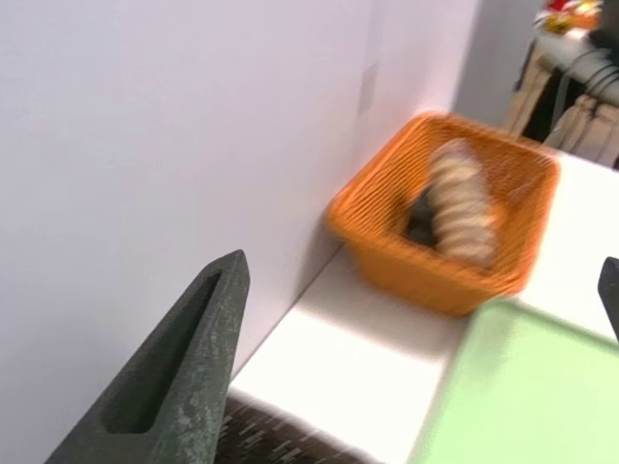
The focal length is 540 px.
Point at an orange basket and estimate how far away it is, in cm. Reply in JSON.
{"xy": [406, 268], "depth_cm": 49.5}
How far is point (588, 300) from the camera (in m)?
0.612
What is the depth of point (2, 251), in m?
0.209
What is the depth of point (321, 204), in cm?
50.2
